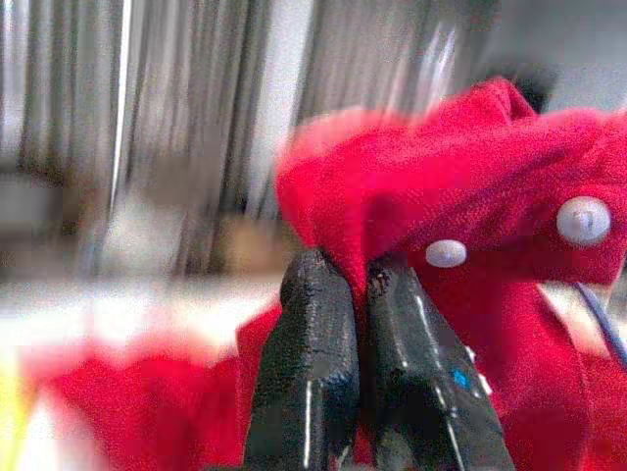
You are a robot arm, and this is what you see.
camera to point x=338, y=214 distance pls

3.1 inches

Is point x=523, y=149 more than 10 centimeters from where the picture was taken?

no

